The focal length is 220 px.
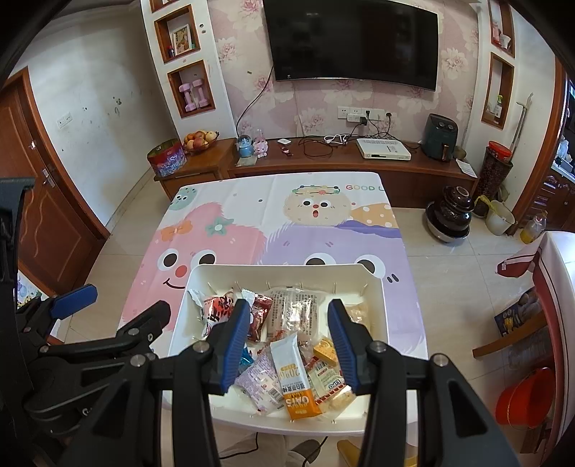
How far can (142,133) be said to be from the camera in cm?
197.8

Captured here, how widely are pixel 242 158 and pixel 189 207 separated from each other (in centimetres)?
88.6

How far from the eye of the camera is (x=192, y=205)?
617 mm

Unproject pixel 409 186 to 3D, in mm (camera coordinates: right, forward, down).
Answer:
(802, 1262, -401)

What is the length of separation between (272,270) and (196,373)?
289mm

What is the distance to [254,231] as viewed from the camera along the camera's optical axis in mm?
516

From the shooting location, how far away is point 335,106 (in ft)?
4.121

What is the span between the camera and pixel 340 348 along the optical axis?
9.7 centimetres

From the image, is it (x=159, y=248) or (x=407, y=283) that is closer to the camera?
(x=407, y=283)

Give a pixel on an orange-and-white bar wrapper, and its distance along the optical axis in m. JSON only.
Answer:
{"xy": [294, 373], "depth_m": 0.261}

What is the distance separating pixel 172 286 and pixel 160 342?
0.435 ft

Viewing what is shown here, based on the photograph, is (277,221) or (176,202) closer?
(277,221)

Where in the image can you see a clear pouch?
(293, 313)

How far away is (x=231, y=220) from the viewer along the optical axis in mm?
552

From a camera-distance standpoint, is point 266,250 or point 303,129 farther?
point 303,129

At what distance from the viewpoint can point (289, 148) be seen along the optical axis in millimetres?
1372

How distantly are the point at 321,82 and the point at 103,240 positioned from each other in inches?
92.71

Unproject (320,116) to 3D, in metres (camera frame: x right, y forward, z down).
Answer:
(0.221, 1.325, -0.915)

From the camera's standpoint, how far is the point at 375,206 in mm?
522
